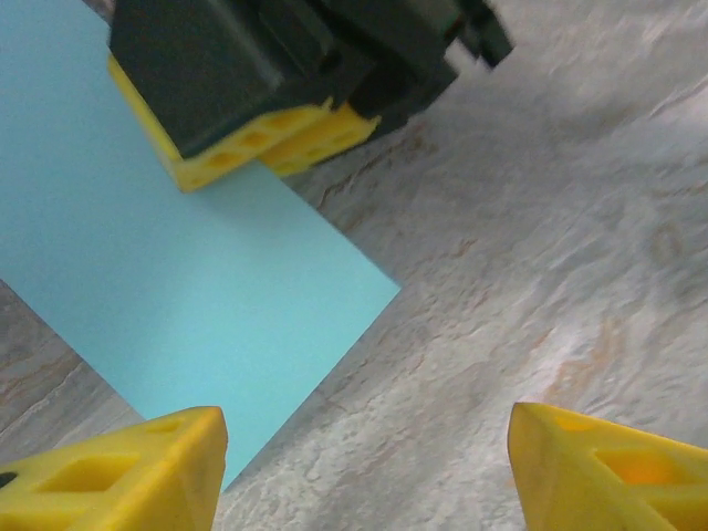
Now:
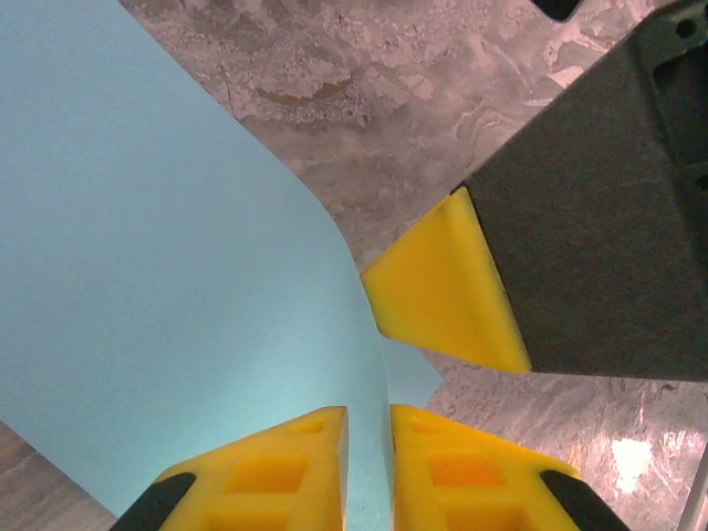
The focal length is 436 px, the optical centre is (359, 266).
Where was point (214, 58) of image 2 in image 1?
hidden
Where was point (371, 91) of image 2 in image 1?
hidden
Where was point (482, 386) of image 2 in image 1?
[467, 273]
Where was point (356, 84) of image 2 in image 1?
hidden
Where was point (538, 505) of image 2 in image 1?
on the gripper
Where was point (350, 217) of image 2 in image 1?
hidden
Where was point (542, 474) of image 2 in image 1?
on the gripper
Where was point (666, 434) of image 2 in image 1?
out of view
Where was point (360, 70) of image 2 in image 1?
hidden
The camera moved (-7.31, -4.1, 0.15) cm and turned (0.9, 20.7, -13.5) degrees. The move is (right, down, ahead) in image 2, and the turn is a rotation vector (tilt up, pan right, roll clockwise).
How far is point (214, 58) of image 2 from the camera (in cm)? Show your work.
In image 1: hidden, so can't triangulate
Estimated depth: about 14.7 cm
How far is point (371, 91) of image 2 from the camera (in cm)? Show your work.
In image 1: hidden, so can't triangulate
Estimated depth: about 17.5 cm
